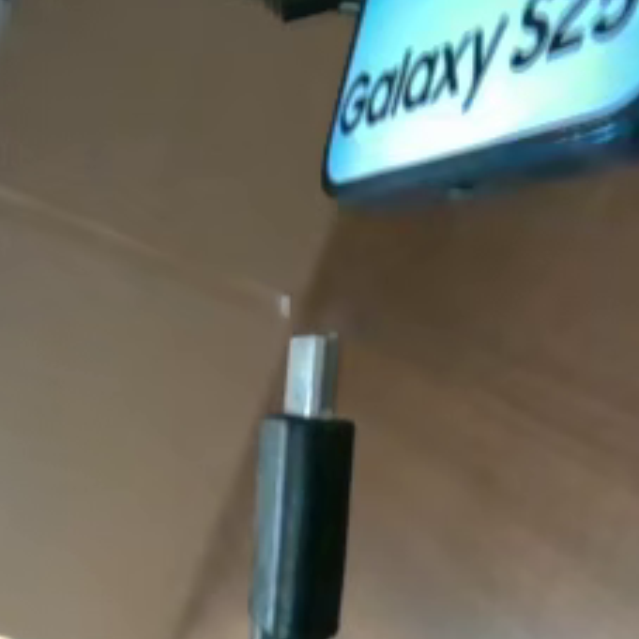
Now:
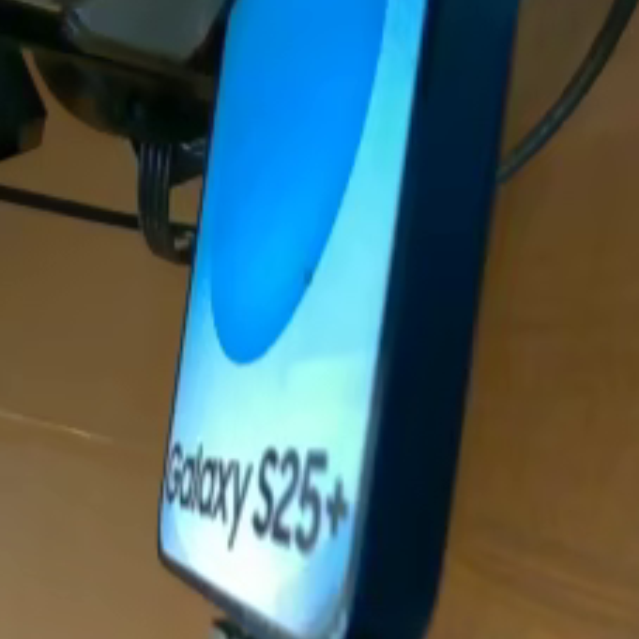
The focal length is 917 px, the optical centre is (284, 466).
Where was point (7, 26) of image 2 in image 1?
moved
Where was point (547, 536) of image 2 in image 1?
[599, 373]
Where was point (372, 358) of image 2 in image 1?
moved
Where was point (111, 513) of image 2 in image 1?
[125, 319]
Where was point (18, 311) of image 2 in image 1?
[42, 88]
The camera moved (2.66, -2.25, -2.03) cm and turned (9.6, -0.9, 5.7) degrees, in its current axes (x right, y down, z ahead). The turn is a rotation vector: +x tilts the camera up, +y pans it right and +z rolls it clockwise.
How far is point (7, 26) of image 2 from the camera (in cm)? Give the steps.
Match in image 1: it moved, so can't triangulate
Depth by eye ≈ 20.1 cm
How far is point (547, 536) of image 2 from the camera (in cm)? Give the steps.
Match in image 1: (599, 373)
Lens distortion: small
With the camera's turn undone = (599, 373) rotated by (-9.6, 0.9, -5.7) degrees = (610, 495)
Disparity in x = 610 − 547 = 63 px
Pixels from centre = 610 − 284 = 326 px
Depth = (focal length × move right − pixels from centre × move ahead) ÷ disparity = (917 × 2.66 − 326 × (-2.03)) ÷ 63 = (2439.22 − (-661.78)) ÷ 63 = 3101 ÷ 63 = 49.2 cm
